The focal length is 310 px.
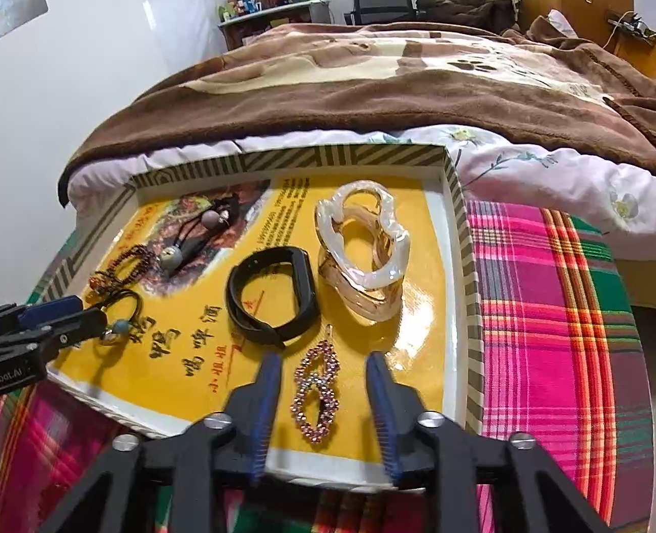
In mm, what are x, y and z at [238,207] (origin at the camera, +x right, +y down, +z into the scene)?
(-75, -50, 254)

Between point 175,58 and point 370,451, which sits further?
point 175,58

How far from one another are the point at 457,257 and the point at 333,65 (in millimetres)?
742

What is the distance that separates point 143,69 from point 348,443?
193.5 centimetres

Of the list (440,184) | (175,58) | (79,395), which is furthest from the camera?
(175,58)

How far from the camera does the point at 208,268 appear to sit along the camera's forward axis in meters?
0.21

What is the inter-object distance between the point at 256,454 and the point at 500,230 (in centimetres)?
20.9

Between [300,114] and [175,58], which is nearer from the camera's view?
[300,114]

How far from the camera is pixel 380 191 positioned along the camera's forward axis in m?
0.19

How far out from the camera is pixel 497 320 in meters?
0.16

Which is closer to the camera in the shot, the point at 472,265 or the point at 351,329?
the point at 472,265

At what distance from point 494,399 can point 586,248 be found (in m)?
0.15

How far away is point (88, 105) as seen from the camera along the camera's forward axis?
1002mm

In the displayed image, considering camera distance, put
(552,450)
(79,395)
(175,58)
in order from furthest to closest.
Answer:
(175,58) > (79,395) > (552,450)

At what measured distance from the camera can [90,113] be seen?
103.3 cm

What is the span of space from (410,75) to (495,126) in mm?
261

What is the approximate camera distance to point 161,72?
138.8 centimetres

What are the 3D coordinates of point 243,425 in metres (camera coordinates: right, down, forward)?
(-0.023, 0.044, 0.076)

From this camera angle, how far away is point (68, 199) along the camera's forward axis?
62.5cm

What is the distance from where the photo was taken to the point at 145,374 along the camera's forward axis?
16.6 cm

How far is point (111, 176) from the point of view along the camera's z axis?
0.50m

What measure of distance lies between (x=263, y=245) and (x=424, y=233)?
0.11 meters

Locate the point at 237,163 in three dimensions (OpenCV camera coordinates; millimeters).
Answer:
(-83, -96, 270)
